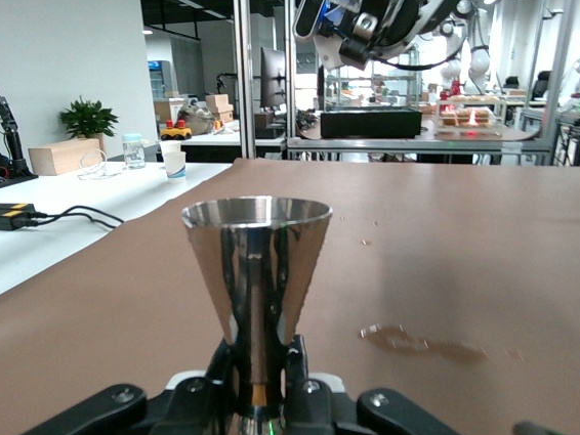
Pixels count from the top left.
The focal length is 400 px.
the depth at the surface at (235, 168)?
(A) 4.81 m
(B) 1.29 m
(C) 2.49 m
(B)

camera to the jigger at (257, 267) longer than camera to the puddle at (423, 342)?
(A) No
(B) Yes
(A)

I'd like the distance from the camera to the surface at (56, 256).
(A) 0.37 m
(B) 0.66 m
(B)

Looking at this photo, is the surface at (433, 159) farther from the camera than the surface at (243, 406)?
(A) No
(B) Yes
(B)

